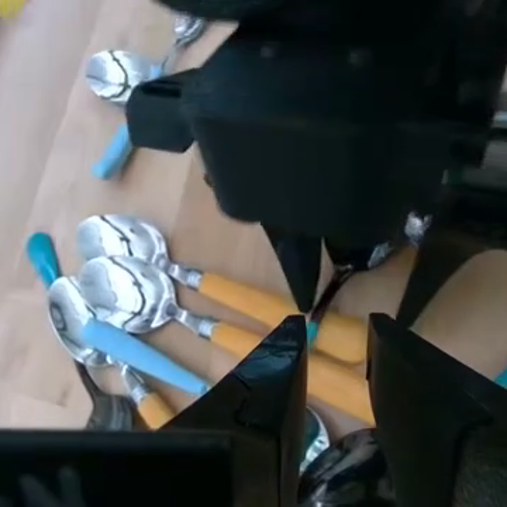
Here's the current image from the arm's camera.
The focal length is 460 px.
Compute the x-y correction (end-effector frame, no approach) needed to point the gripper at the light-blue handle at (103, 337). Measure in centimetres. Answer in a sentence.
Move 11.4 cm to the left and 7.5 cm down to align with the light-blue handle at (103, 337).
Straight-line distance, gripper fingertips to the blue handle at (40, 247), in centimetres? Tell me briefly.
Roughly 28.2 cm.
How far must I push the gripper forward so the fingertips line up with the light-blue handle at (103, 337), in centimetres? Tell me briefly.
12.9 cm in the pointing direction.
